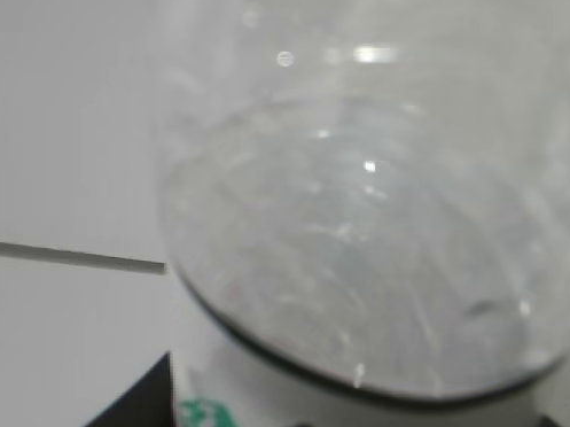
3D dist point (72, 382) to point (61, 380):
0.7 centimeters
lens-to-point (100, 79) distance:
33.8 centimeters
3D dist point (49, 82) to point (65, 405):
19.4 centimeters
